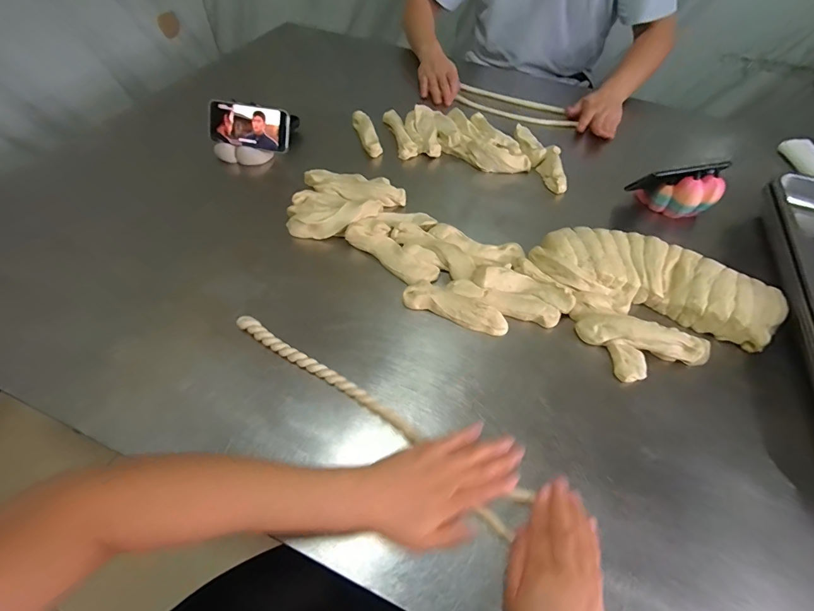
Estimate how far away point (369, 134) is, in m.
0.74
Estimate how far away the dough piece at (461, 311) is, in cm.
50.9
